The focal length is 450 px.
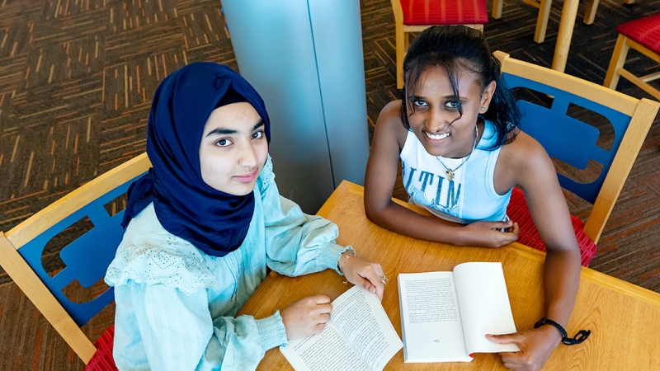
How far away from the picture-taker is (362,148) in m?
1.87

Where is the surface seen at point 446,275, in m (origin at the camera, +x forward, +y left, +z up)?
(1.03, -0.26, -0.20)

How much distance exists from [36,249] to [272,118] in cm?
82

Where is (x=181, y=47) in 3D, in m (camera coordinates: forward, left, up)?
(3.40, 1.11, 1.04)

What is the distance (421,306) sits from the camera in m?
0.97

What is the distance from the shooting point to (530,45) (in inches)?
119

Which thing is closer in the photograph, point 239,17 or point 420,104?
point 420,104

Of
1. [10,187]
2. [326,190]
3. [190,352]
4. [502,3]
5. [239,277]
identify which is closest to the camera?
[190,352]

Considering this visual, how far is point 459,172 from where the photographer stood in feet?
3.92

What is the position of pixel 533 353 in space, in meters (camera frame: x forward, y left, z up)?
(0.85, -0.38, -0.31)

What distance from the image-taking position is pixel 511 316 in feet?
3.04

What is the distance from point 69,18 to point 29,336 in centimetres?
300

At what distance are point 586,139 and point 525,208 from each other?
12.2 inches

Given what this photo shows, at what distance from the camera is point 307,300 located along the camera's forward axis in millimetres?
981

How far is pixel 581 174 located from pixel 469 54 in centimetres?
159

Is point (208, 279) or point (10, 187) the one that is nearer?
point (208, 279)

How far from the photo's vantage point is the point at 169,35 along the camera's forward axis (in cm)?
354

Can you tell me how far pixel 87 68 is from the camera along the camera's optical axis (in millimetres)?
3342

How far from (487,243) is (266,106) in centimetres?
87

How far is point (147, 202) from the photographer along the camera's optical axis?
0.96 meters

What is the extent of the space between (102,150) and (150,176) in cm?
197

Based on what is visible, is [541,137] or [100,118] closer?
[541,137]

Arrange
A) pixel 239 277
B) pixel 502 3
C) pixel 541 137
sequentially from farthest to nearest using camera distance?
pixel 502 3
pixel 541 137
pixel 239 277
